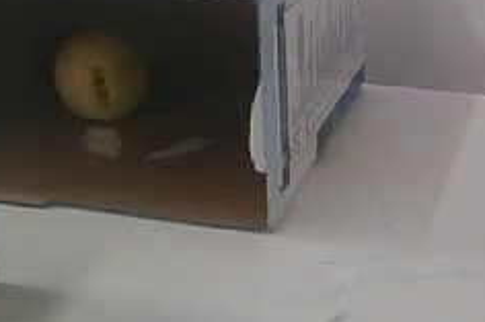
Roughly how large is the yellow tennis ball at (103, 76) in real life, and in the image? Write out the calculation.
Physical size ≈ 5.8 cm
Edges: (54, 76), (144, 76)
Size in pixels = 144 − 54 = 90 px
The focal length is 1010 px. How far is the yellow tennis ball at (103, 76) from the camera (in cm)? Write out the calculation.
Distance = focal length × physical size / size in pixels = 1010 × 5.8 / 90 = 65.1 cm
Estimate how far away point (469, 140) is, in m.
0.688
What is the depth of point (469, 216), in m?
0.588
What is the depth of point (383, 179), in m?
0.630
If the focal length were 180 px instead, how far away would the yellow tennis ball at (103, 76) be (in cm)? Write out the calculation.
Distance = focal length × physical size / size in pixels = 180 × 5.8 / 90 = 11.6 cm
